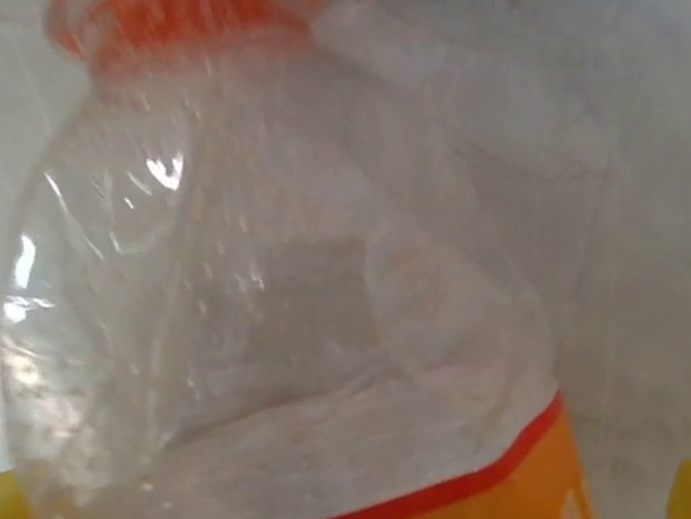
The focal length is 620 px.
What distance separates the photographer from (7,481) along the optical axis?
0.279 ft

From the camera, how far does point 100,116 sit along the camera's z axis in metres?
0.075

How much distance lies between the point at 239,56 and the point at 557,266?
2.13 inches

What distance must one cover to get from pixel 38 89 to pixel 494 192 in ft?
0.232

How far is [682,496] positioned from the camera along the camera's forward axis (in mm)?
88

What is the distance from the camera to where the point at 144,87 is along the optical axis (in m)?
0.073

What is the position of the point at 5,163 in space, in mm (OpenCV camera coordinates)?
(-53, -15, 98)

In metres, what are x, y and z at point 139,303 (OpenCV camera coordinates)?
(-0.023, 0.005, 0.071)

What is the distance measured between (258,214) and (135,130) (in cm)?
1.8

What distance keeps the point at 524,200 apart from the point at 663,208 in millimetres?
20

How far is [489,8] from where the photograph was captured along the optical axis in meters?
0.086

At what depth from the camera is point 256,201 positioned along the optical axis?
72 mm

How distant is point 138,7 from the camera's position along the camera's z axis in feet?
0.227

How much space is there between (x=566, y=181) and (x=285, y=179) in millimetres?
43

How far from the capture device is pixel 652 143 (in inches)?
3.45

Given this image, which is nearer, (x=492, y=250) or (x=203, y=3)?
(x=203, y=3)

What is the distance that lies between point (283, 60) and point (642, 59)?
0.165 feet

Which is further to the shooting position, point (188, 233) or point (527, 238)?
point (527, 238)

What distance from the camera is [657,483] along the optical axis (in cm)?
9.7

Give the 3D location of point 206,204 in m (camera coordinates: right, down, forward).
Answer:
(-0.016, -0.006, 0.072)
